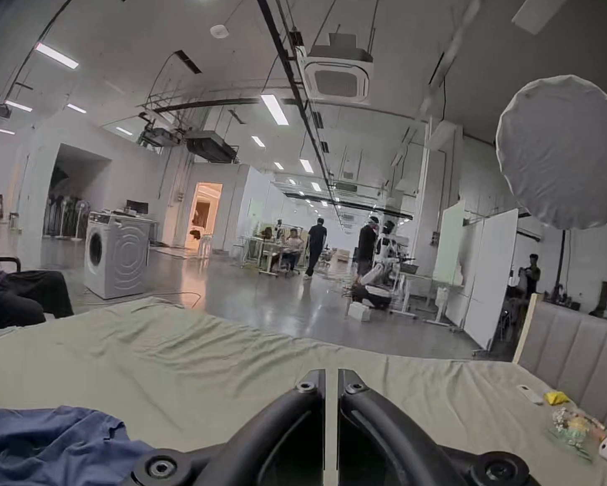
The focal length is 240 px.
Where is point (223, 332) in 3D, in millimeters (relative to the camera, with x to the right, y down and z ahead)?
(-330, 349, 881)

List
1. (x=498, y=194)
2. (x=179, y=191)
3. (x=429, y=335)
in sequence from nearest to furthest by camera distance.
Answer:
(x=429, y=335) → (x=498, y=194) → (x=179, y=191)

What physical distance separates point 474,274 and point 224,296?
3.714 m

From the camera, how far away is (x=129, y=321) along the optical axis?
74.3cm

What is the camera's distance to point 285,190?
7.832 meters

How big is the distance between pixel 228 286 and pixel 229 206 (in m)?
3.951

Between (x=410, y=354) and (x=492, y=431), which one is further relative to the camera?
(x=410, y=354)

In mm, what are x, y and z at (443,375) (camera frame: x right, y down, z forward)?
(534, 507, 707)

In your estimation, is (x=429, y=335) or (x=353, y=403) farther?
(x=429, y=335)

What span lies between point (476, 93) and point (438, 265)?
369.9 cm

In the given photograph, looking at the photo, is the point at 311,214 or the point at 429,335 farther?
the point at 311,214

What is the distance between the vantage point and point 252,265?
20.243 ft

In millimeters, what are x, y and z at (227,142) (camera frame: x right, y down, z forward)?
(-2506, -3262, 7142)

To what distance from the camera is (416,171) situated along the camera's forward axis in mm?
6610

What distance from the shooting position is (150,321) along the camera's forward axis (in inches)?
31.76

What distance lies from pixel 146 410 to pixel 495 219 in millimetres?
3730

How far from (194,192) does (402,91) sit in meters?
6.622

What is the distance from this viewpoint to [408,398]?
560mm

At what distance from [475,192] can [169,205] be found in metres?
9.175

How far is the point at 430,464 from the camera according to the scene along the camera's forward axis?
0.036m

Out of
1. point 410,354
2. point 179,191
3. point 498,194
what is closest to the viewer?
point 410,354

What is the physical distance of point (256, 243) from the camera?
691.6 centimetres

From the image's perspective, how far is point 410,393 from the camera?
59.0cm
